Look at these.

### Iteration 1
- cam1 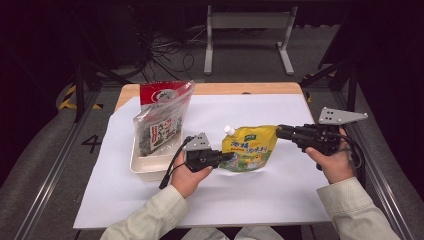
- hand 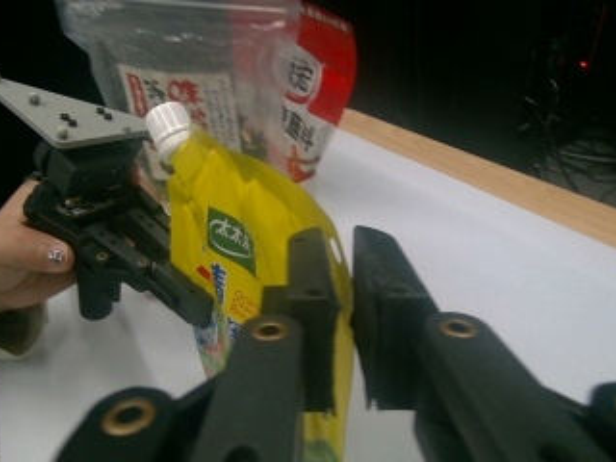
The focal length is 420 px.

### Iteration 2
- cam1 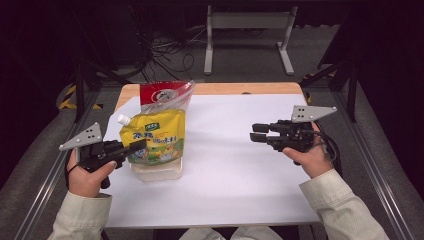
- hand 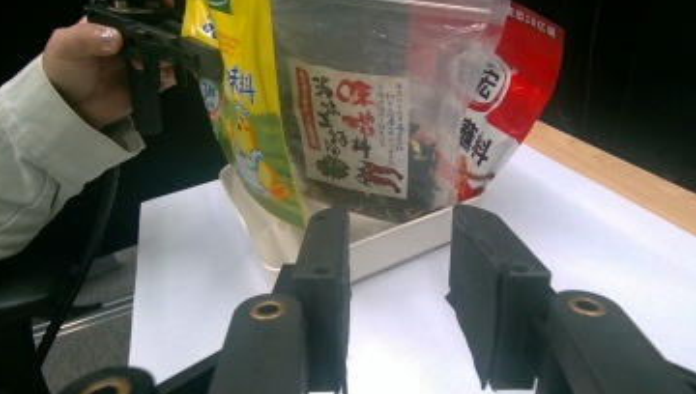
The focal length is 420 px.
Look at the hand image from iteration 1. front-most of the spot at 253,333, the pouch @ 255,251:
the spot at 253,333
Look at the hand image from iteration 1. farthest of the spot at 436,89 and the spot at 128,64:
the spot at 436,89
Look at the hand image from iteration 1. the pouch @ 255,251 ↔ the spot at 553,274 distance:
32.7 cm
